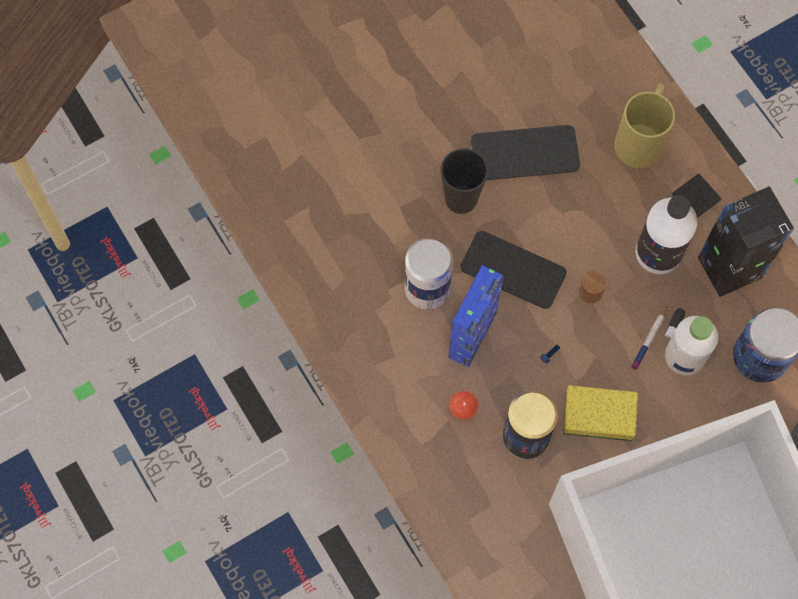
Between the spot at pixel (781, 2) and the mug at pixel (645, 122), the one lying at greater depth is the spot at pixel (781, 2).
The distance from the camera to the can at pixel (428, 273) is two hundred eighteen centimetres.
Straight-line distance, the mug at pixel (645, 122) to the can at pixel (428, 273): forty-five centimetres.
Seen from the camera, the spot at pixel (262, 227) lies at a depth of two hundred thirty-three centimetres.
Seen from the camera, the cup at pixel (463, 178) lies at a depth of two hundred thirty-three centimetres.
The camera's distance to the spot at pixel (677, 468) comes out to two hundred twenty-one centimetres.
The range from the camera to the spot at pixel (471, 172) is two hundred thirty-one centimetres.
